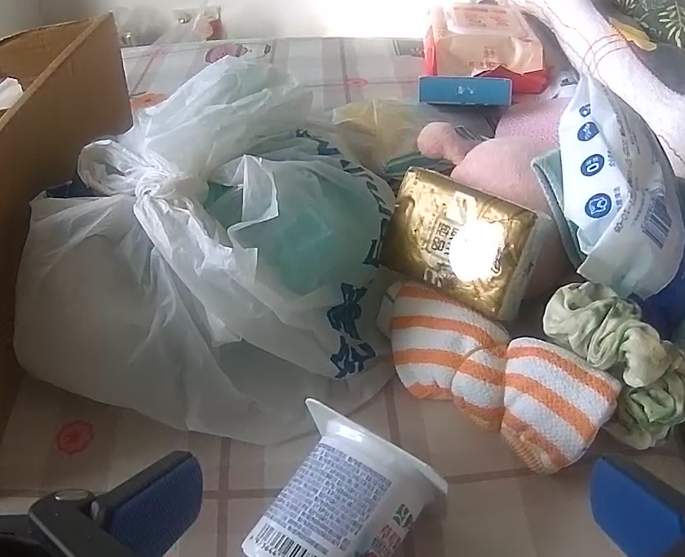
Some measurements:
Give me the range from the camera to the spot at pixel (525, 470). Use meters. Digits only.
0.263

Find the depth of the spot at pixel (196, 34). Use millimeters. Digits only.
1742

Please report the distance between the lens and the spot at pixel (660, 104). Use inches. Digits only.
16.2

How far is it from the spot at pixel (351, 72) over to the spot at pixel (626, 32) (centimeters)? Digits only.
28.4

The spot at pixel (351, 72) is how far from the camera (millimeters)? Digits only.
621

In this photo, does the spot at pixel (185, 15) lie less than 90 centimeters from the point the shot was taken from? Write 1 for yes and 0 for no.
0

